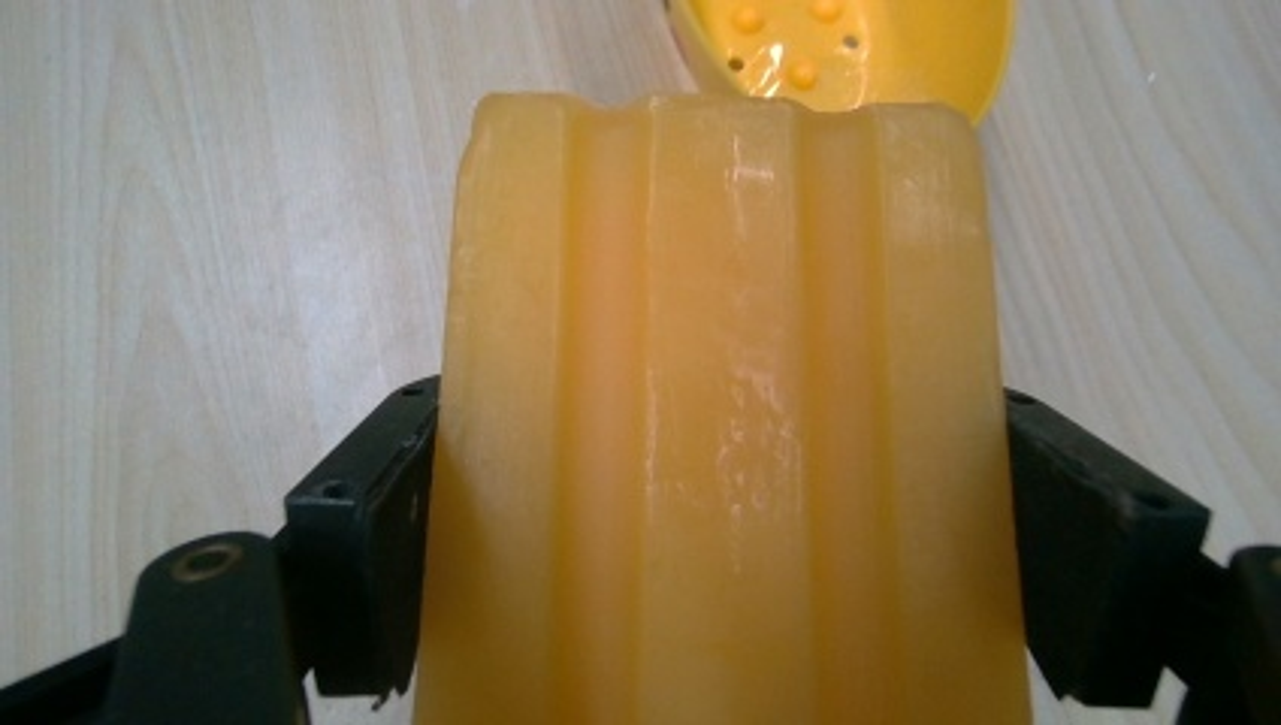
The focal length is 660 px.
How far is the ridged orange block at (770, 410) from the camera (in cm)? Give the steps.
True size ~ 6.6 cm
Endpoints: (442, 410), (1001, 410)
Size in the image = 1001 - 442 = 559 px
Distance from the camera = focal length * true size / size in the image = 660 * 6.6 / 559 = 7.8 cm
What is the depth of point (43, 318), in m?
0.17
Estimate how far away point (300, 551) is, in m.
0.06
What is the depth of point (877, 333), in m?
0.08
